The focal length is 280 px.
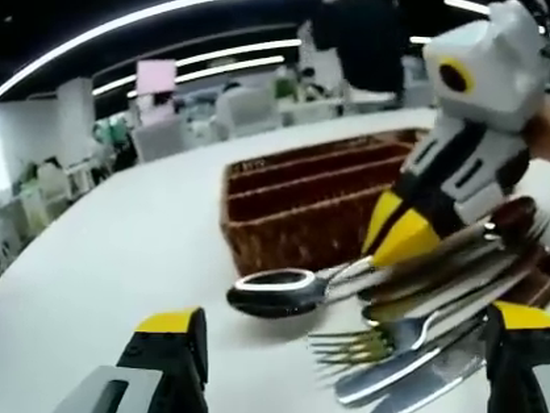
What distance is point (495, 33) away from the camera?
0.098 m

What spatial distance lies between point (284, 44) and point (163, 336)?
13.349ft

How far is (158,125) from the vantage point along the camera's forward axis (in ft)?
6.366

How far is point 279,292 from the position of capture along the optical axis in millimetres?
175

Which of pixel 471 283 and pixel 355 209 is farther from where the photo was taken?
pixel 355 209

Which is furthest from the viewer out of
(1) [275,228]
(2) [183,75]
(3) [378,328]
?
(2) [183,75]

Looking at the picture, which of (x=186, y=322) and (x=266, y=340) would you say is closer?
(x=186, y=322)

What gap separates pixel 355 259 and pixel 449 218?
0.102 meters

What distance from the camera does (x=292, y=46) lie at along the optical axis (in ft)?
11.346

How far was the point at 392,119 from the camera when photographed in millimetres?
915

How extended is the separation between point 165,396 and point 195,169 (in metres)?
0.686

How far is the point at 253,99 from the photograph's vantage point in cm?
210.6

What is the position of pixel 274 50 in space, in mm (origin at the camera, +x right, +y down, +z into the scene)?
(-97, -2147, 3456)

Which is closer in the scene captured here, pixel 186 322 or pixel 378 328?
pixel 186 322

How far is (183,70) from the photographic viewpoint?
3.456 meters

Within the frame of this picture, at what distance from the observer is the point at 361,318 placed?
0.159 meters

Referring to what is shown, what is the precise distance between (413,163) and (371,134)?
0.957ft

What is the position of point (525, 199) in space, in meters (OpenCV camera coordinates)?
(0.229, -0.004, 0.181)

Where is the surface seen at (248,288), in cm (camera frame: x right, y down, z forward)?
(-1.9, 5.4, 17.8)

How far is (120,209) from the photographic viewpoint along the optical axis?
0.519 m

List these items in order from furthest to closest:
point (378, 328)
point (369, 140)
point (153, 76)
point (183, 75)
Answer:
point (183, 75) > point (153, 76) > point (369, 140) > point (378, 328)

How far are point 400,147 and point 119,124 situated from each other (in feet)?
12.866

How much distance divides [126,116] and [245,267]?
153.57 inches
